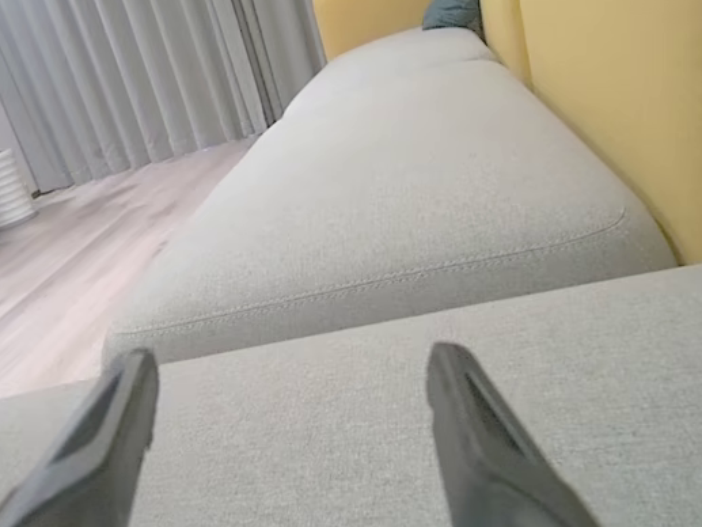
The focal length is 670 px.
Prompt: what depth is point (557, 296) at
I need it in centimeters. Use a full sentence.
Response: The estimated depth of point (557, 296) from the camera is 41.6cm.

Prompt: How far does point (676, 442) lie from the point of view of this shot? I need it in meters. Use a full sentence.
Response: Point (676, 442) has a depth from the camera of 0.257m.

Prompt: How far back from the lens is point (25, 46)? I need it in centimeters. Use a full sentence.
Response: The camera is separated from point (25, 46) by 382.6cm.

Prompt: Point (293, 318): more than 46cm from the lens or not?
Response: Yes.

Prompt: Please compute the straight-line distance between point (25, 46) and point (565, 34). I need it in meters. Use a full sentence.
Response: From point (25, 46) to point (565, 34) it is 3.696m.

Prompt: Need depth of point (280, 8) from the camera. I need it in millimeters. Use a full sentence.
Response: The camera is separated from point (280, 8) by 3649mm.

